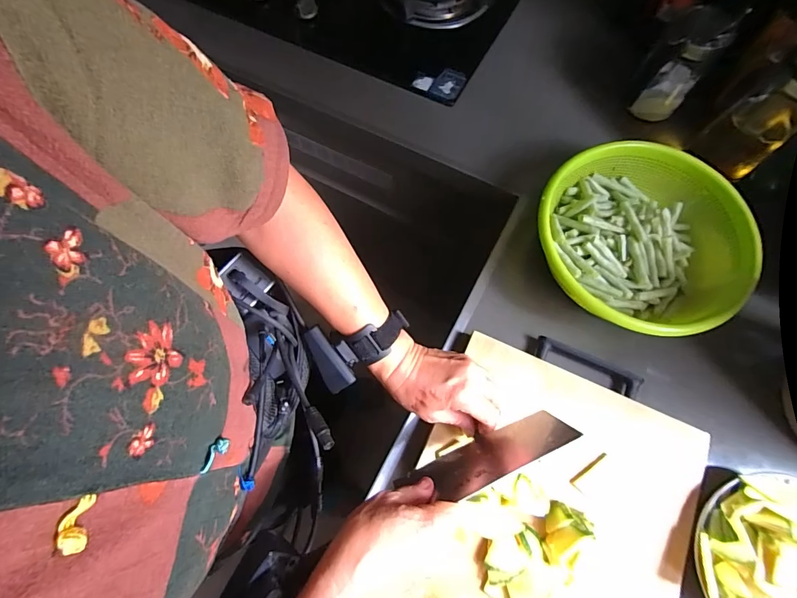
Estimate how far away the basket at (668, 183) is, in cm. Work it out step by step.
Opposite edges: (538, 238), (761, 238)
Real span: about 27.6 cm
Span in the image = 761 - 538 = 223 px
Focal length: about 390 px
Depth = focal length * real span / span in the image = 390 * 27.6 / 223 = 48.3 cm
